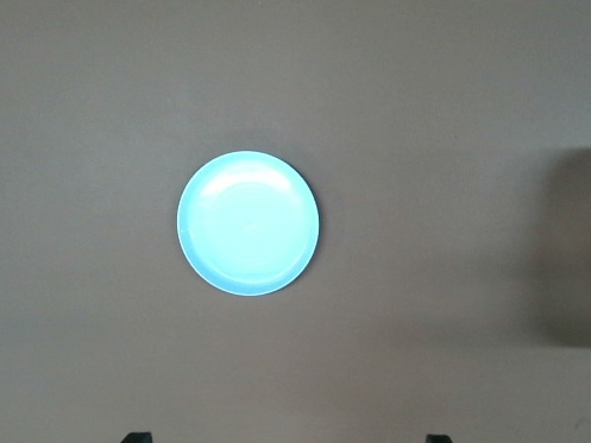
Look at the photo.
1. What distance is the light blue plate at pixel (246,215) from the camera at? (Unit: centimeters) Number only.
60.4
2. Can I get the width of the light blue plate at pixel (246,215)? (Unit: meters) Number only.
0.183
